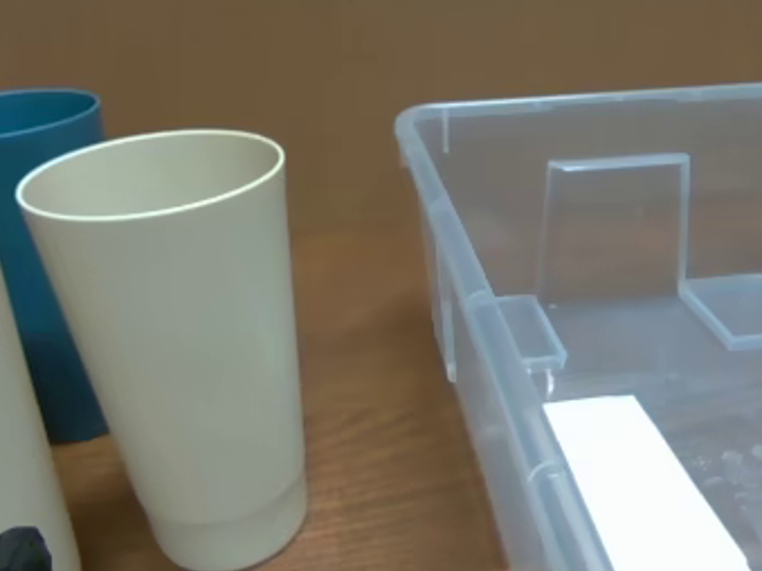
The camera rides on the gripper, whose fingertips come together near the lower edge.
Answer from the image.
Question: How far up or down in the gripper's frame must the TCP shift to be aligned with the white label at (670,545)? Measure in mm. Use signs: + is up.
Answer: -149

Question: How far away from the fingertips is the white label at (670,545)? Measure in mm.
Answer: 242

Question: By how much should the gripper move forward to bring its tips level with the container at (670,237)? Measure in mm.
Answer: 369

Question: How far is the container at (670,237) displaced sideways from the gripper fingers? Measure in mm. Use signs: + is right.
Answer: +162

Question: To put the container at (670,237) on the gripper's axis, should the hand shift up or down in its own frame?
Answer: down

